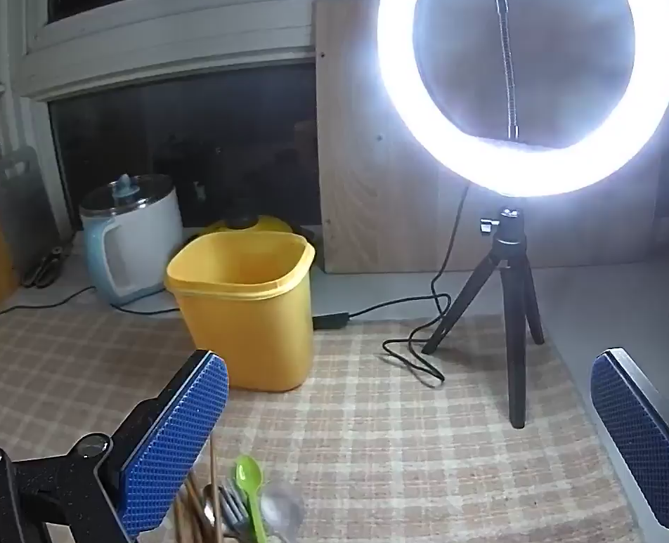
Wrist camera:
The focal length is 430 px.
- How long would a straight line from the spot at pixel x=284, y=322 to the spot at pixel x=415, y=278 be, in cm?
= 27.8
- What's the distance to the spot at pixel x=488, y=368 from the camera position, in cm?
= 46.2
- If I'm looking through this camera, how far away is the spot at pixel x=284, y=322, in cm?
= 43.2
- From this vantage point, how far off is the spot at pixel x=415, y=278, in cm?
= 64.6
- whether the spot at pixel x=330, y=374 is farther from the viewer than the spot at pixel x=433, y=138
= Yes
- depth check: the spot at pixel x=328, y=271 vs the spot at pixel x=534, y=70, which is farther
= spot at pixel x=328, y=271
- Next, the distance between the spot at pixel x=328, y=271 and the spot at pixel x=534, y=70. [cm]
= 44.1
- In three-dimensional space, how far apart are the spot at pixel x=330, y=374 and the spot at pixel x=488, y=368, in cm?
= 17.9
